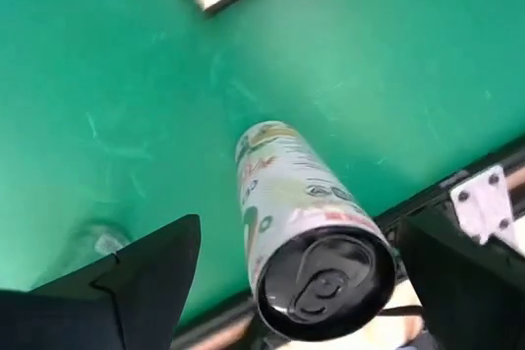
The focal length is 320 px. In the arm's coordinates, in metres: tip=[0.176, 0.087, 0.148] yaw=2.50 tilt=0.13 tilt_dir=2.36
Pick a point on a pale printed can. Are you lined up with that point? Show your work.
Pale printed can: pixel (296, 227)
Where the gripper would land: (296, 215)
Offset right in the image ≈ -0.001 m
Offset up in the image ≈ -0.002 m
Image right, in the arm's axes = (cos(yaw), sin(yaw)) = (cos(2.50), sin(2.50)) = (-0.801, 0.598)
Image up, in the arm's axes = (-sin(yaw), cos(yaw)) = (-0.598, -0.801)
Move = offset right × image right + offset up × image up = -0.001 × (-0.801, 0.598) + (-0.002) × (-0.598, -0.801) = (0.002, 0.001) m
New position = tip + move = (0.176, 0.087) + (0.002, 0.001) = (0.178, 0.088) m
Length of the move = √(0.002² + 0.001²) = 0.002 m
Lined up (within 0.02 m)? 0.002 < 0.02, so yes
